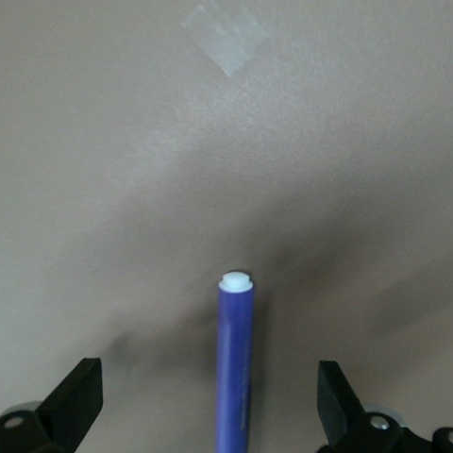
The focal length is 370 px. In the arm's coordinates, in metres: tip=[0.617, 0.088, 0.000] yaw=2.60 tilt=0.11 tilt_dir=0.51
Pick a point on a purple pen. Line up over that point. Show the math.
Purple pen: at (233, 369)
Spot straight below the gripper: (212, 362)
Offset right in the image ≈ 0.010 m
Offset up in the image ≈ 0.000 m
Image right, in the arm's axes = (cos(yaw), sin(yaw)) = (cos(2.60), sin(2.60)) = (-0.857, 0.516)
Image up, in the arm's axes = (-sin(yaw), cos(yaw)) = (-0.516, -0.857)
Move = offset right · image right + offset up · image up = 0.010 · (-0.857, 0.516) + 0.000 · (-0.516, -0.857) = (-0.009, 0.005) m
New position = tip + move = (0.617, 0.088) + (-0.009, 0.005) = (0.608, 0.093) m
Distance to move = √((-0.009)² + 0.005²) = 0.010 m
Lined up already (within 0.02 m)? 0.010 < 0.02, so yes
